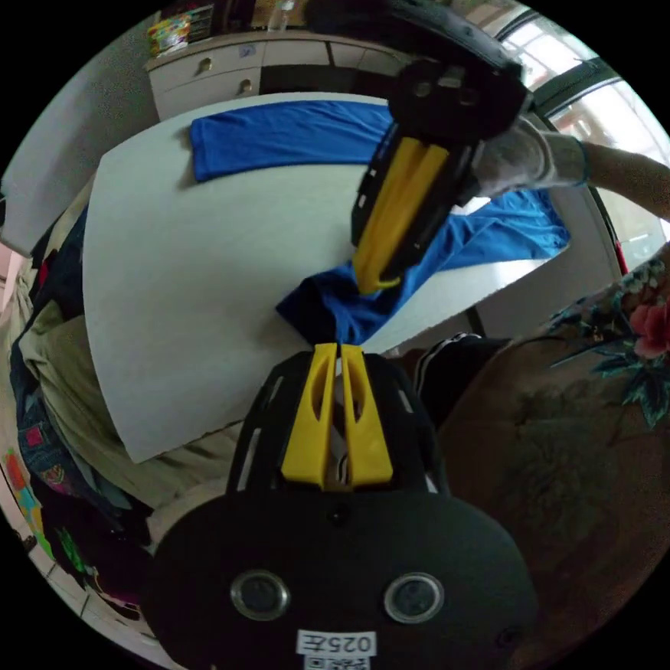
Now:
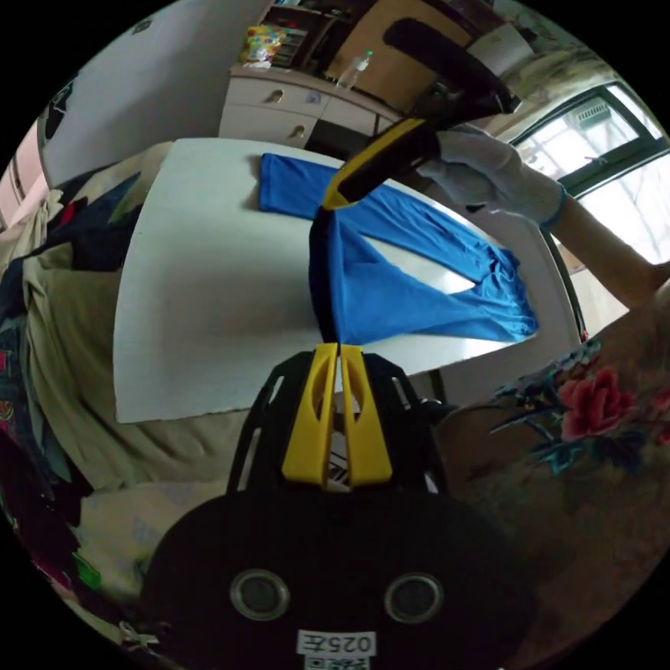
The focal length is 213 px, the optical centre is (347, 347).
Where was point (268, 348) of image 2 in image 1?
[248, 341]
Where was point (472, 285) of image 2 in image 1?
[490, 199]
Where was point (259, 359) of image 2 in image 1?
[242, 358]
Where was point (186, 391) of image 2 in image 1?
[179, 417]
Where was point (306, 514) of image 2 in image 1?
on the gripper
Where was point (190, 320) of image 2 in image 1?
[157, 340]
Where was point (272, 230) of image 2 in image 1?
[219, 198]
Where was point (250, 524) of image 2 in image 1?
on the gripper
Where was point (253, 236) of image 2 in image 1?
[198, 215]
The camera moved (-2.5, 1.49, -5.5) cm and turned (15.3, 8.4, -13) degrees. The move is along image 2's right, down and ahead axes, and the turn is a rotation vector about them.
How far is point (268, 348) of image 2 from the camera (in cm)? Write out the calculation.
Same point in image 1: (248, 341)
Lens distortion: too large to triangulate
Depth ≈ 19.7 cm
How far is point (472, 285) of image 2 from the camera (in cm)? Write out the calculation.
Same point in image 1: (490, 199)
Lens distortion: too large to triangulate
Depth ≈ 43.3 cm
